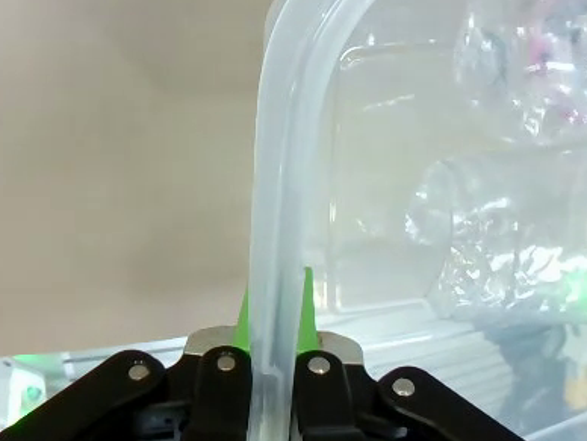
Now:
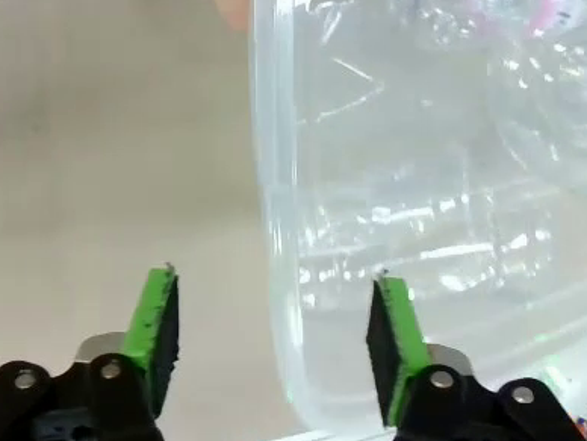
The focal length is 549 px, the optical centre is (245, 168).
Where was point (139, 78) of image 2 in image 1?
out of view
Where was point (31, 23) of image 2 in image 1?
out of view
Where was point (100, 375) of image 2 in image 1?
on the gripper
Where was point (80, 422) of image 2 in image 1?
on the gripper
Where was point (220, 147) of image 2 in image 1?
out of view
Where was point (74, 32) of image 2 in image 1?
out of view
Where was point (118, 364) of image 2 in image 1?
on the gripper
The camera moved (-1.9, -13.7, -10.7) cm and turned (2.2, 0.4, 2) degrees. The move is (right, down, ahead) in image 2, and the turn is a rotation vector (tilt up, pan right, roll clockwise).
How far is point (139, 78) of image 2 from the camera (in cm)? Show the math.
Same point in image 1: out of view, so can't triangulate
Depth ≈ 33.7 cm
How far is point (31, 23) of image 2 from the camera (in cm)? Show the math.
Same point in image 1: out of view, so can't triangulate
Depth ≈ 30.9 cm
